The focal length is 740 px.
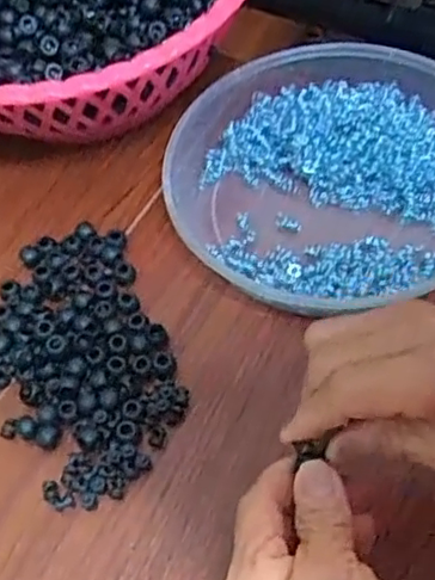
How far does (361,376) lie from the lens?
299 millimetres

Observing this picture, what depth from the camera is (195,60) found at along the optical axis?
1.767 ft

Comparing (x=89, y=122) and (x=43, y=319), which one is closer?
(x=43, y=319)

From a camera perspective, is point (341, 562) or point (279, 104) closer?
point (341, 562)

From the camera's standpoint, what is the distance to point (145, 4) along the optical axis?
0.54m

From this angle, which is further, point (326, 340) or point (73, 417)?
point (73, 417)

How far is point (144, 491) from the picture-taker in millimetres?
430

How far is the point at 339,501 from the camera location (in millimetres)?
309

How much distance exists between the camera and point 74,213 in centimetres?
56.2

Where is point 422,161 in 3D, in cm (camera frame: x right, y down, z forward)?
(14.5, -9.0, 53.7)

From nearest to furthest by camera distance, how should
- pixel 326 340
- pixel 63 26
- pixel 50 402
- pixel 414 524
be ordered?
pixel 326 340 → pixel 414 524 → pixel 50 402 → pixel 63 26

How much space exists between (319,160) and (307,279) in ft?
0.34

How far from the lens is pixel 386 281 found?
482mm

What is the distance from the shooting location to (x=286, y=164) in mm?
558

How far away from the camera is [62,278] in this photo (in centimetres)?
50.7

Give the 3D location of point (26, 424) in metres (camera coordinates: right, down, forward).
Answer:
(-0.115, 0.081, 0.442)

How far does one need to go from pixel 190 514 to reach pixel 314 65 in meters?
0.37

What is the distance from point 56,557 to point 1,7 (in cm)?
37.1

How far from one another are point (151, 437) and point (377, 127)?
0.28 metres

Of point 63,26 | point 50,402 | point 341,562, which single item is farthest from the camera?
point 63,26

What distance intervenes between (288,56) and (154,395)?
300mm

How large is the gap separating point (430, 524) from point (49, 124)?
363 mm

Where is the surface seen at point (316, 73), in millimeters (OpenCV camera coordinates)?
(77, -169, 597)
